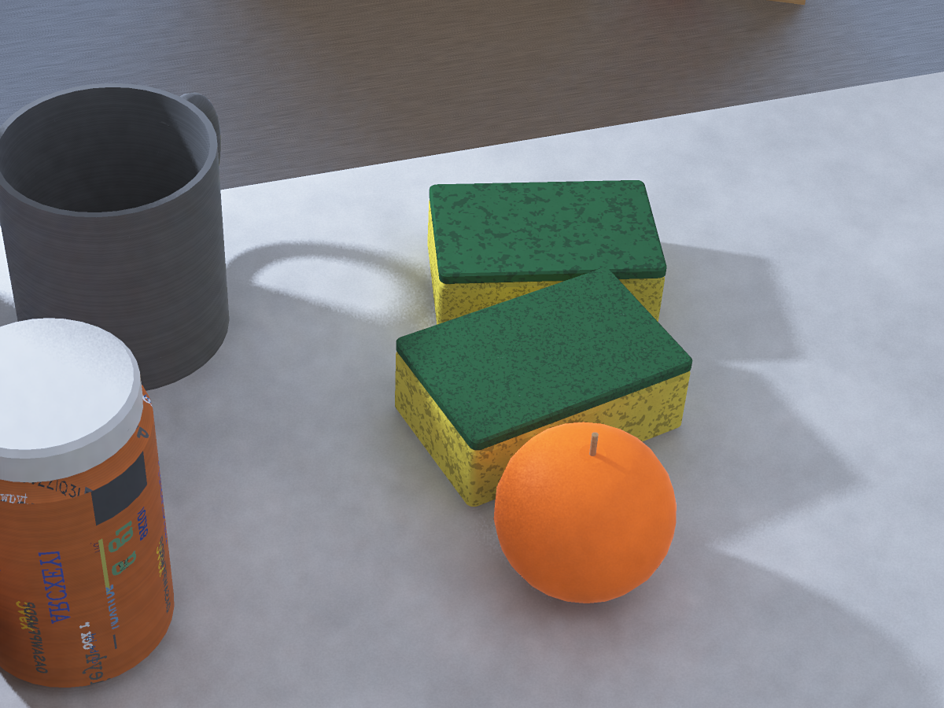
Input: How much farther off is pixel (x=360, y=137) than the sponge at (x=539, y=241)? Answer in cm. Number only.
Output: 139.9
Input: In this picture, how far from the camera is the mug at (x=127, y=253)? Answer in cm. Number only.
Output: 69.6
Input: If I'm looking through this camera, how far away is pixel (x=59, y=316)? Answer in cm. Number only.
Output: 72.1
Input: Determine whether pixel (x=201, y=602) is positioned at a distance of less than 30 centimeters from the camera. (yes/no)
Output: no
